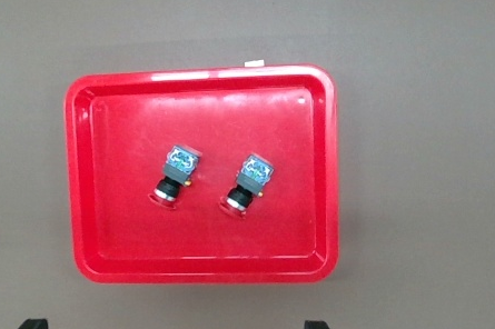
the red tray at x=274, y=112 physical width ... 33 cm
